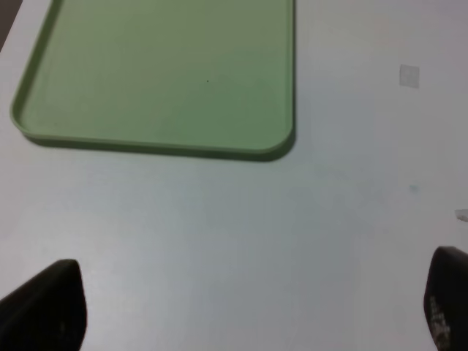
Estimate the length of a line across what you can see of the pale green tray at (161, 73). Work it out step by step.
Real span: about 27.2 cm
Edge pixels: (20, 80), (295, 80)
Span in pixels = 295 - 20 = 275 px
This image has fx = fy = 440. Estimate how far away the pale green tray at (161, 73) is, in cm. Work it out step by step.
Depth = focal length * real span / span in pixels = 440 * 27.2 / 275 = 43.5 cm
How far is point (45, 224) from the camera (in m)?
0.377
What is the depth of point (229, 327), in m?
0.340
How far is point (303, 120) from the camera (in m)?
0.438
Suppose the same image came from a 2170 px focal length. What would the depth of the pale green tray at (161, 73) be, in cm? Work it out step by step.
Depth = focal length * real span / span in pixels = 2170 * 27.2 / 275 = 214.6 cm
